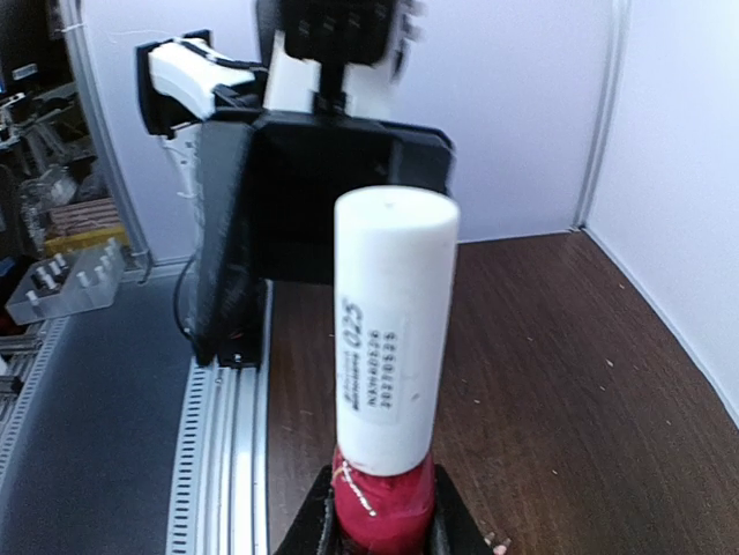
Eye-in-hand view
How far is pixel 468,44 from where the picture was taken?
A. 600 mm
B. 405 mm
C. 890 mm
A.
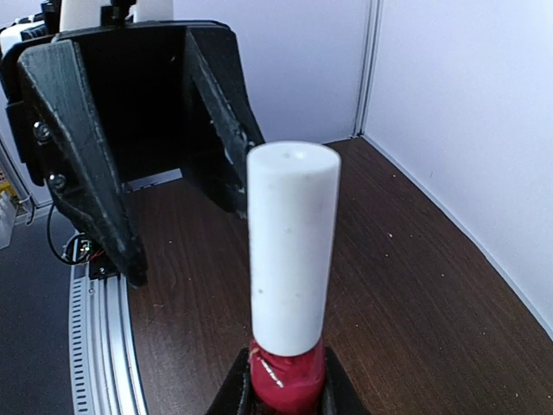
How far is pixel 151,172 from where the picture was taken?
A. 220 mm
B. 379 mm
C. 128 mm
C.
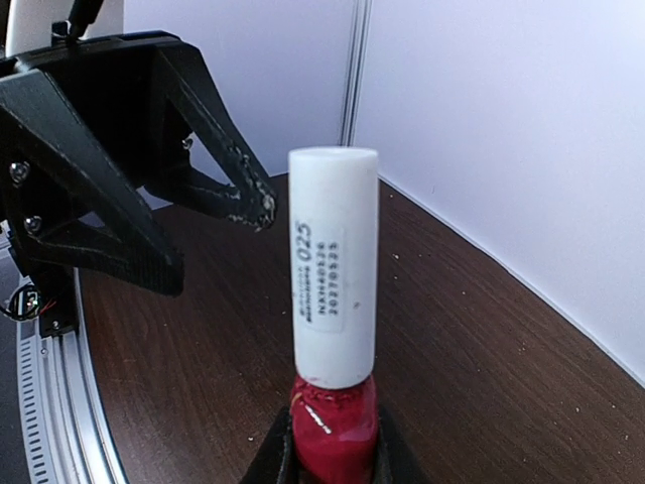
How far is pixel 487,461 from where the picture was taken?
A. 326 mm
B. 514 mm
A.
